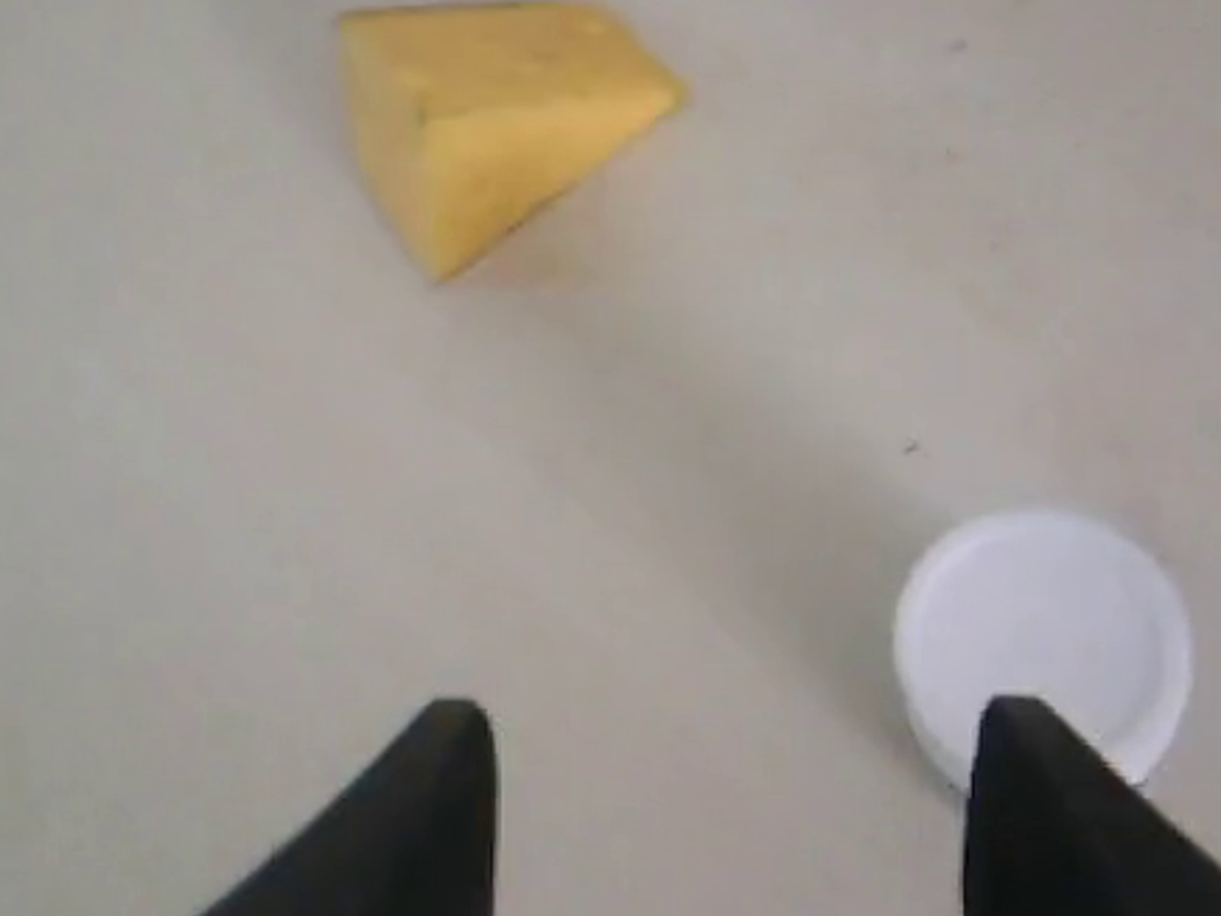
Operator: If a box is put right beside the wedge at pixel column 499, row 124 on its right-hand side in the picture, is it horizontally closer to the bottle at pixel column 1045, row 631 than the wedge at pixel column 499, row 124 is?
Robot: yes
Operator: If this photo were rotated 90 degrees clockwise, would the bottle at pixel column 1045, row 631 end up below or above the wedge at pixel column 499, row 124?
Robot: below
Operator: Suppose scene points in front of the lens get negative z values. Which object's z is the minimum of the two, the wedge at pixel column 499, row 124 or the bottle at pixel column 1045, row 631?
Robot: the wedge
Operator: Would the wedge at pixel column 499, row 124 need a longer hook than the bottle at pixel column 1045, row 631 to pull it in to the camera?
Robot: yes
